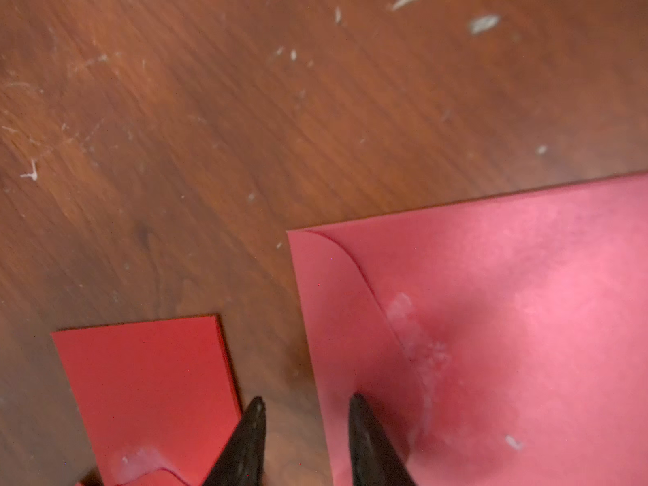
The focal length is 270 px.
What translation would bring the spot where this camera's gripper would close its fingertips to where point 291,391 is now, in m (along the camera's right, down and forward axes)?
(-0.007, -0.001, 0.007)

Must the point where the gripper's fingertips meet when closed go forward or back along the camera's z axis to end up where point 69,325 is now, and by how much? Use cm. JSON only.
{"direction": "forward", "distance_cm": 4.3}

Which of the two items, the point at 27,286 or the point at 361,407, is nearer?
the point at 361,407

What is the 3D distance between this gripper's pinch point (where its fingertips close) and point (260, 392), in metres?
0.023

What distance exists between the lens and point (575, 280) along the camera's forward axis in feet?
0.230

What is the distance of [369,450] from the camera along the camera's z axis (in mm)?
69

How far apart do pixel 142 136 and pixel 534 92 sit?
4.75 inches

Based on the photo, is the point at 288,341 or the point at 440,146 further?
the point at 288,341

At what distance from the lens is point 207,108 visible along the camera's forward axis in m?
0.089

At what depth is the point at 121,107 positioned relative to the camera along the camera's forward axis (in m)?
0.100

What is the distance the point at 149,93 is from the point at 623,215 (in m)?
0.140

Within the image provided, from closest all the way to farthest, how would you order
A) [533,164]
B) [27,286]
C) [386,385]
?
[533,164] → [386,385] → [27,286]

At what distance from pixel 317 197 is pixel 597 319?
77mm

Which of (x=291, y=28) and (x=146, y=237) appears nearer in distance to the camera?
(x=291, y=28)

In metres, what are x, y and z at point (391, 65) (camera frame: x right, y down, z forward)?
(0.017, -0.043, 0.072)

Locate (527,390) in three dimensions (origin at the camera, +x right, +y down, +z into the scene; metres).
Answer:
(0.056, 0.038, 0.078)

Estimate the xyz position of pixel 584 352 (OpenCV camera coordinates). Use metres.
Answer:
(0.066, 0.026, 0.072)

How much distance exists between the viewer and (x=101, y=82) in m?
0.100

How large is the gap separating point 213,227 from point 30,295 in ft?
0.445

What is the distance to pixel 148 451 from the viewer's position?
130 millimetres

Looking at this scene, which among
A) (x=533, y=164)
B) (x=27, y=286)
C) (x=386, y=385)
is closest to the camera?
(x=533, y=164)

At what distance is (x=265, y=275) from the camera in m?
0.094

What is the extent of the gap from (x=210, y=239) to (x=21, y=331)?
0.160 meters

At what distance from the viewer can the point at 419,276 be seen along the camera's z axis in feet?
0.262

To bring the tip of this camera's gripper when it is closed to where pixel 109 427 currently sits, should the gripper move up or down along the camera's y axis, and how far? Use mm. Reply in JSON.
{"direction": "down", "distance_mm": 40}

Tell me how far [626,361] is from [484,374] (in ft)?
0.101

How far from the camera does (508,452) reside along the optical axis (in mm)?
83
